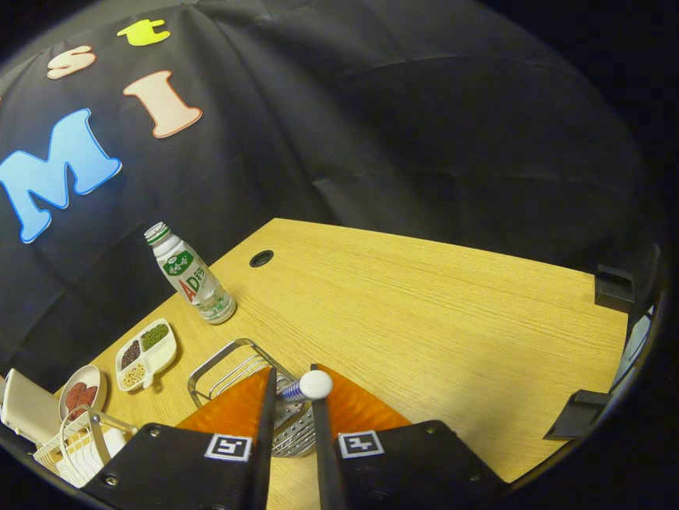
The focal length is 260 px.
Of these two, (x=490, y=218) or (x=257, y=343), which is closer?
(x=257, y=343)

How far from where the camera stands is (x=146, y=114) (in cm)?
48.7

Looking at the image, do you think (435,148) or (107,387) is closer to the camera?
(107,387)

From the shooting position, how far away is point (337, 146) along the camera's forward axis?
72.1 cm

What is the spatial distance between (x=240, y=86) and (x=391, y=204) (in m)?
0.682

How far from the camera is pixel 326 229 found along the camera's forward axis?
22.93 inches

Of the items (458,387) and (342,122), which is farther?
(342,122)

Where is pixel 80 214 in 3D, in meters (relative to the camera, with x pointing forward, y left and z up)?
(0.408, 0.669, 0.140)

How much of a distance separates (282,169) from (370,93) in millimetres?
434

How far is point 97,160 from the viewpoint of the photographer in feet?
1.368

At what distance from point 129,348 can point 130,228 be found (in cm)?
38.6

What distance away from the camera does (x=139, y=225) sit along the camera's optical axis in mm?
546

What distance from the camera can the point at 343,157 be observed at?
737mm

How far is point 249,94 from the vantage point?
665 millimetres

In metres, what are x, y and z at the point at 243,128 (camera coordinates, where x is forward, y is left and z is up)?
(0.717, 0.295, 0.491)

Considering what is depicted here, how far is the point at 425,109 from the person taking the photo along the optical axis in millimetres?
519

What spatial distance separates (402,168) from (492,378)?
64.0cm

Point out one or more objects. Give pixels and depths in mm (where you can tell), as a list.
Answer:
- spoon (308, 386)
- wooden table (412, 305): 299 mm
- basket (239, 368)
